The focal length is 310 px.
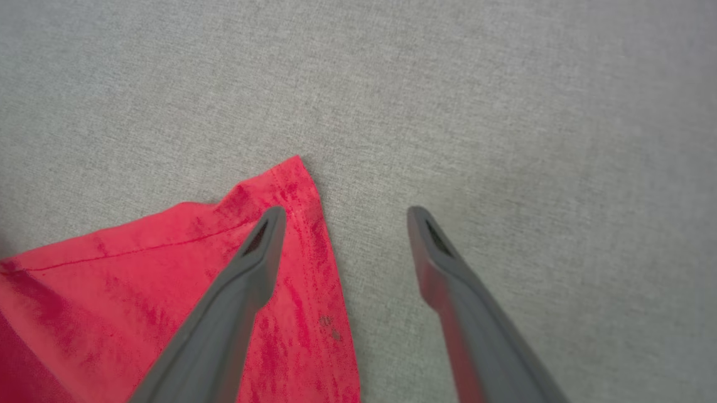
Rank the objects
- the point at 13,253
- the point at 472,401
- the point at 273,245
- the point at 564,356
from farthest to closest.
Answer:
the point at 13,253 > the point at 564,356 > the point at 273,245 > the point at 472,401

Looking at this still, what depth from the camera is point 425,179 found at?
17.6 centimetres

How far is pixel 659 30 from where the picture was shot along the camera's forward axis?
19.6 cm

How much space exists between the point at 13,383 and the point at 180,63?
0.736 feet

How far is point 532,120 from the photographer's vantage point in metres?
0.181

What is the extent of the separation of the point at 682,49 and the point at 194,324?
299 mm

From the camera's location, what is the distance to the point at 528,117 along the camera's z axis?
0.597ft

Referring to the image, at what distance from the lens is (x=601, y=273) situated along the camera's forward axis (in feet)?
0.537

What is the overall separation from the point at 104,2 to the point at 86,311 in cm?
22.8

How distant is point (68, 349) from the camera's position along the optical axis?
0.529 feet

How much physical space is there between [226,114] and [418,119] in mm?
119

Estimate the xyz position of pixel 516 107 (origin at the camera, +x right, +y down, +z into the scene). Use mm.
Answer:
(92, -55, 183)

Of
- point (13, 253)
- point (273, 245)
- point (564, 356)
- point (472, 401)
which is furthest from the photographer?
point (13, 253)

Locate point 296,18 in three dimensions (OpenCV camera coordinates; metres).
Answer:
(-0.042, -0.125, 0.204)

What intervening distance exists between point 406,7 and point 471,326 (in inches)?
8.11

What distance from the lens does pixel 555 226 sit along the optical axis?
169 millimetres

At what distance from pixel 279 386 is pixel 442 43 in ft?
0.727

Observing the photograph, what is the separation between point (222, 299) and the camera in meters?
0.068

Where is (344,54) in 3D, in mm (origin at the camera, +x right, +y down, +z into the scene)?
(-9, -94, 196)

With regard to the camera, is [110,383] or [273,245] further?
[110,383]

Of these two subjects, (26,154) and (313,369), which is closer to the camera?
(313,369)

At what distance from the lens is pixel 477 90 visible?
0.613ft

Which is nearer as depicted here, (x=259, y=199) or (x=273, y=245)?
(x=273, y=245)
